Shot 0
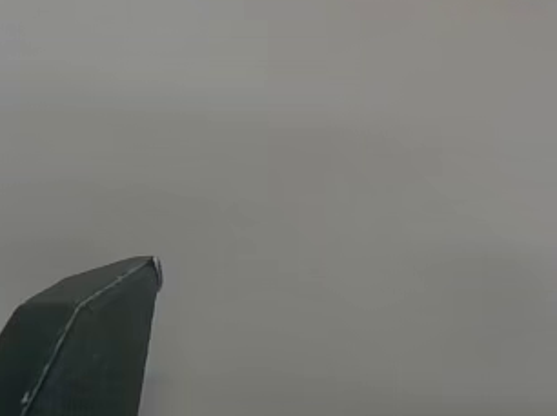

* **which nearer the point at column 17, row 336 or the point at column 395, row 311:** the point at column 17, row 336
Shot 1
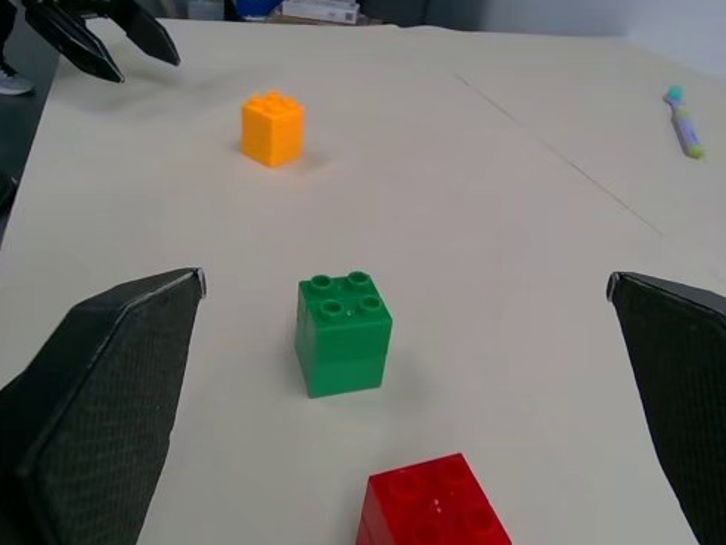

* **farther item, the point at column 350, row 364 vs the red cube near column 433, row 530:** the point at column 350, row 364
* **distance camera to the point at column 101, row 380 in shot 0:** 0.08 meters
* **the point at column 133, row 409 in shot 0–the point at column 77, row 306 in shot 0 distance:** 0.02 meters
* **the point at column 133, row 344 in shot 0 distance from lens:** 0.09 meters
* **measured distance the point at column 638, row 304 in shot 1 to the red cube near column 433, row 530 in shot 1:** 0.09 meters
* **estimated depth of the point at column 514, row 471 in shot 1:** 0.21 meters
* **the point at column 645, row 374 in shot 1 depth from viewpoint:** 0.09 meters
